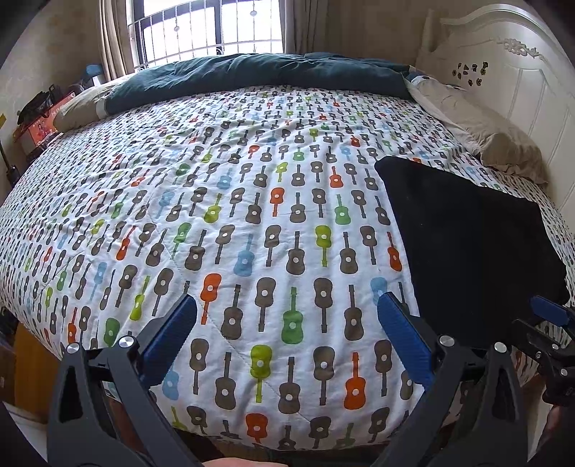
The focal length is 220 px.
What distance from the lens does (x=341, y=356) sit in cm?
15.1

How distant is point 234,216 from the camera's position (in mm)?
241

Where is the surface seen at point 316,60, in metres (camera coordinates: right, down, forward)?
(0.110, -0.643, 0.639)

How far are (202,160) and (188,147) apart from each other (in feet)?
0.21

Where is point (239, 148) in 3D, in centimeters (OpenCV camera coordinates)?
(-8.0, -14.0, 34.4)

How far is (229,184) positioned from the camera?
27.9cm

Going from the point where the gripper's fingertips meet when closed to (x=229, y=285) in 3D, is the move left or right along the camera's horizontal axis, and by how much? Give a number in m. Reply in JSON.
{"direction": "left", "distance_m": 0.051}

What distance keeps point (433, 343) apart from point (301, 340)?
0.12 meters

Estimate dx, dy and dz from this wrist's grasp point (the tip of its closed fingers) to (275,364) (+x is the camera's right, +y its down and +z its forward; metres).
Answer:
(-0.009, 0.067, 0.018)

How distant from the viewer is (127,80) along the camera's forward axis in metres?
0.58

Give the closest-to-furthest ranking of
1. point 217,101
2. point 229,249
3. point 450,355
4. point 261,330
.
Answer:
point 450,355 < point 261,330 < point 229,249 < point 217,101

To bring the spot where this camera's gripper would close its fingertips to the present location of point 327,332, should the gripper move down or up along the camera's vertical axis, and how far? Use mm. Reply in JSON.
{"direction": "down", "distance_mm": 46}

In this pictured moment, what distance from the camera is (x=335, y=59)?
0.75m

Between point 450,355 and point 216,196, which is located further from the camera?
point 216,196

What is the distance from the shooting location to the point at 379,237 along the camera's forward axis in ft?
0.73

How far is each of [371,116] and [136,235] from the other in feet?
1.84

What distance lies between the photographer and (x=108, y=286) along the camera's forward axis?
0.18 metres

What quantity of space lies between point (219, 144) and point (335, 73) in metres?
0.54

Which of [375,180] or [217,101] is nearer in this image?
[375,180]

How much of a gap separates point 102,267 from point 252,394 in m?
0.21

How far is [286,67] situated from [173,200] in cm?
61.8

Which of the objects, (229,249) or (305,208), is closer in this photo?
(229,249)

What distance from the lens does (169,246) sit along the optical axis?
0.21 meters

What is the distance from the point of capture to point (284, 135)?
0.37 m

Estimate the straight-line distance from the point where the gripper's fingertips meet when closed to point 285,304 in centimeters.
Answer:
5.5

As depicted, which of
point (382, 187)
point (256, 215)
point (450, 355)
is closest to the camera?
point (450, 355)

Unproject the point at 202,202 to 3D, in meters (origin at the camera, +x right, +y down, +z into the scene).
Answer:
(-0.104, -0.036, 0.254)
